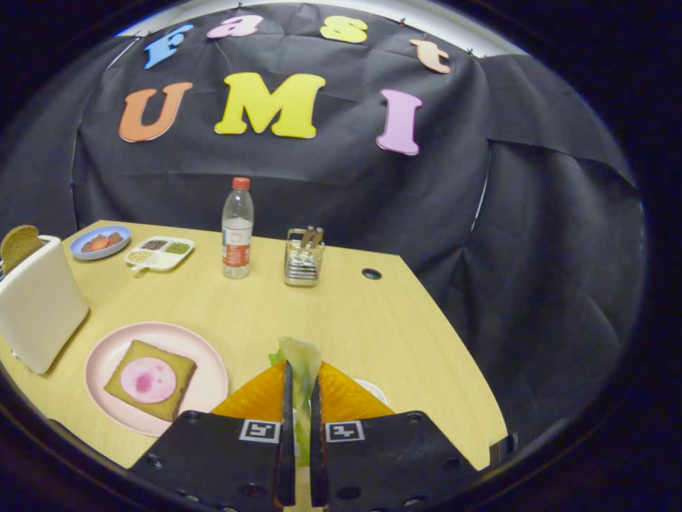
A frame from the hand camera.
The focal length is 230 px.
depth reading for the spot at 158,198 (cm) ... 62.4
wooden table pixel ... 361,327
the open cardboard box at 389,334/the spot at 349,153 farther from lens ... no open cardboard box in this image
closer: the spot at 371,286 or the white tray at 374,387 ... white tray at 374,387
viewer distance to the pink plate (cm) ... 19.4
